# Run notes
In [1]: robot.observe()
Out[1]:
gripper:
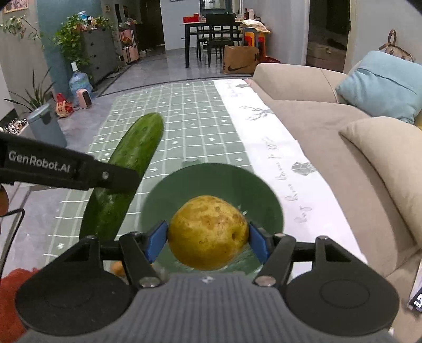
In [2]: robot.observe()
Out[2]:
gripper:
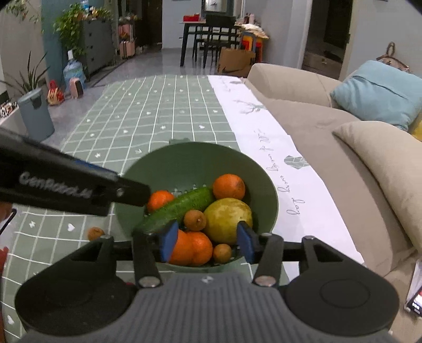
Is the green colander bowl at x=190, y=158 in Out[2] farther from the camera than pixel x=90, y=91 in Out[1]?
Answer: No.
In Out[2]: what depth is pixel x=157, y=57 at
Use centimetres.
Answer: 335.4
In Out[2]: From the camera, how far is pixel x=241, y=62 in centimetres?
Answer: 212.5
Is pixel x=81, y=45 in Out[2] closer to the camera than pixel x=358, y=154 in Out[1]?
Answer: No.
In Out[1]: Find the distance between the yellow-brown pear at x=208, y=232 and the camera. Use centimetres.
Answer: 11.3
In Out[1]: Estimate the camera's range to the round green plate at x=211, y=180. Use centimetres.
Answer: 33.5
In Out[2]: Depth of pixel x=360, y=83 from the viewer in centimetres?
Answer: 65.3
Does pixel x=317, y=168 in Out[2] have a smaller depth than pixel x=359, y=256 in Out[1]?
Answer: No.
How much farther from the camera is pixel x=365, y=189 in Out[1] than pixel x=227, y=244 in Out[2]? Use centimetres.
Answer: 12.1
